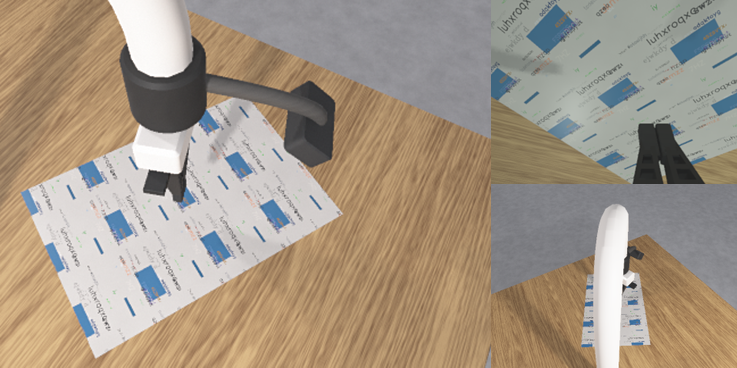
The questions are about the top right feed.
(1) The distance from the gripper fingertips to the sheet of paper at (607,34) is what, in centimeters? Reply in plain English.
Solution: The distance separating the sheet of paper at (607,34) from the fingertips is 7.6 centimeters.
